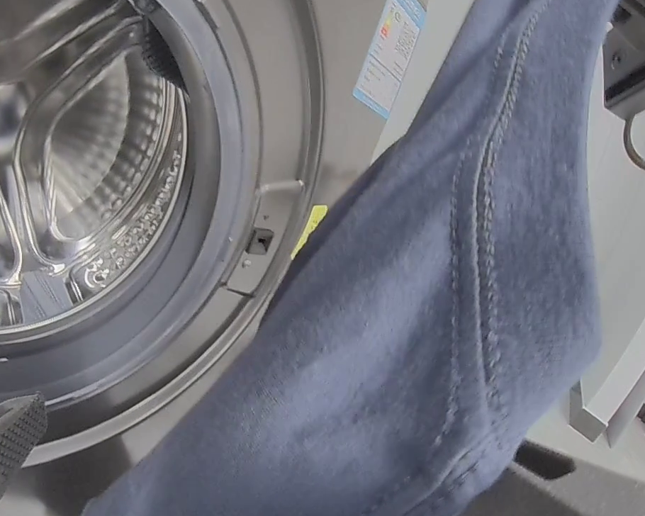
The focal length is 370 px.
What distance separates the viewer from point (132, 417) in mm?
288

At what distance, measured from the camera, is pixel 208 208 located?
0.249 metres

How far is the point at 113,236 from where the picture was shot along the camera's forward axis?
49.2 centimetres

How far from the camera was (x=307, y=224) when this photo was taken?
1.056 feet

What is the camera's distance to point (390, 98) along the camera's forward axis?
12.96 inches

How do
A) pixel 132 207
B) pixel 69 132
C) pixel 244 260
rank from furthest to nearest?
1. pixel 132 207
2. pixel 69 132
3. pixel 244 260

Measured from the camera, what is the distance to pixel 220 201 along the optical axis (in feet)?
0.804

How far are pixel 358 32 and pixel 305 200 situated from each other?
141 millimetres

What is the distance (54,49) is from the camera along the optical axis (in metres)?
0.306

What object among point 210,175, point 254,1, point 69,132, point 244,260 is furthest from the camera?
point 69,132

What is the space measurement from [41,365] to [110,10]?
16.16 inches

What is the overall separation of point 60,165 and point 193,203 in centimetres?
28.2

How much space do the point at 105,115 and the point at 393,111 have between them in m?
0.369

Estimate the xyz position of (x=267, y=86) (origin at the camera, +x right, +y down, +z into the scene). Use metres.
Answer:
(-0.033, -0.114, 0.230)

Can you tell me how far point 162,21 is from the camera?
0.168 metres

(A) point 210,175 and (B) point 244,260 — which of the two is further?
(B) point 244,260

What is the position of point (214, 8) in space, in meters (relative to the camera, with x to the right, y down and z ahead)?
(-0.054, -0.142, 0.175)

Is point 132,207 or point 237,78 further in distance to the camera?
point 132,207

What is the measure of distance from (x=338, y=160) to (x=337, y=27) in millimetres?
109

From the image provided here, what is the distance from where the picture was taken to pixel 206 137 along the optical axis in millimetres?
224

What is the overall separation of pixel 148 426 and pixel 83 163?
35.2cm

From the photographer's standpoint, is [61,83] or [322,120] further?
[61,83]

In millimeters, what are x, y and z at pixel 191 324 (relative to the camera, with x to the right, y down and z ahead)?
(-104, 56, 288)
